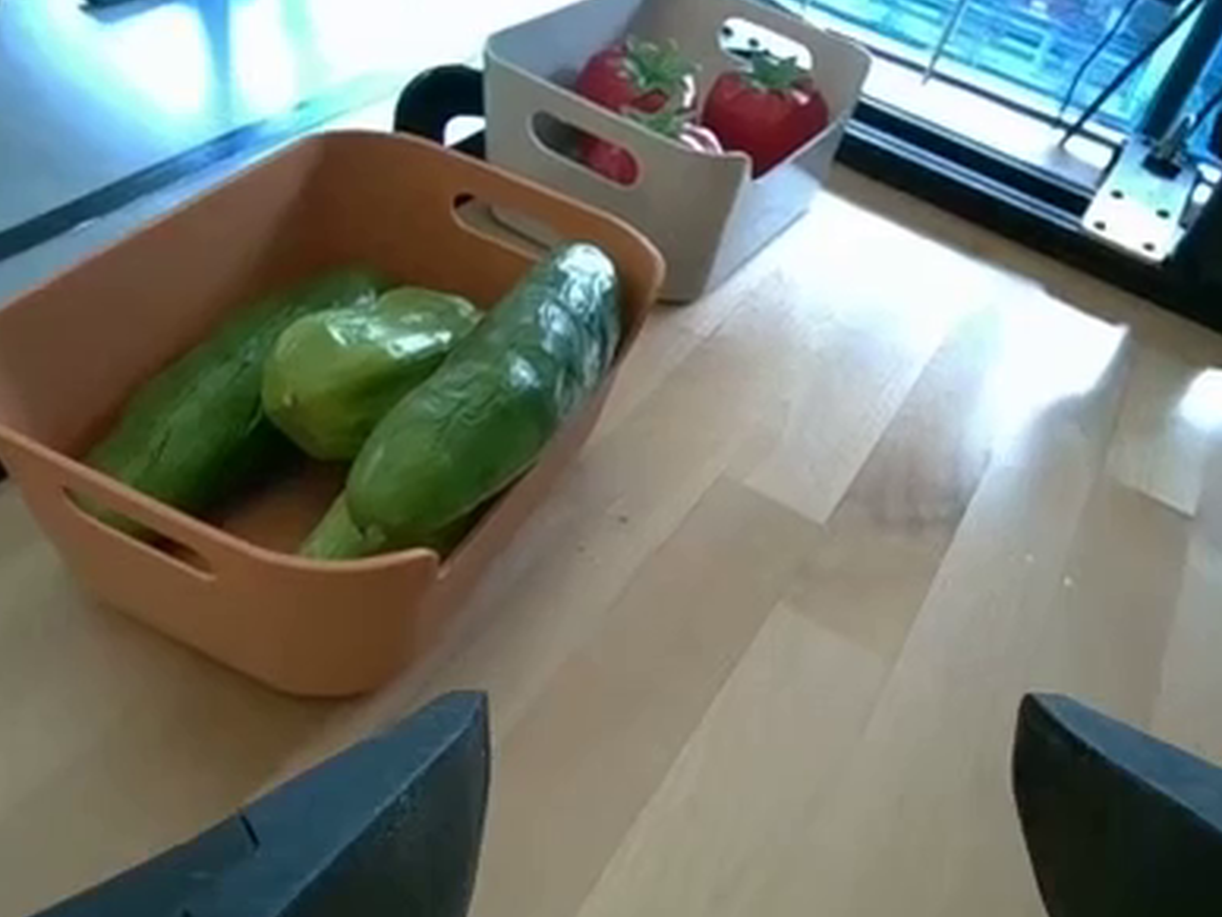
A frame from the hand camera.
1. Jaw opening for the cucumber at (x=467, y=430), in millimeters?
37 millimeters
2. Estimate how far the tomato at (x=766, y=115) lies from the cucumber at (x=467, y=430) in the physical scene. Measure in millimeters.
352 millimeters
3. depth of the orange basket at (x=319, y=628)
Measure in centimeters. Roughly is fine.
27 centimeters
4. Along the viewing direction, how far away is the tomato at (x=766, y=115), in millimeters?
544 millimeters
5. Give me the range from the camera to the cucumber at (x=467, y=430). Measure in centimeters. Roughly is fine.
28 centimeters
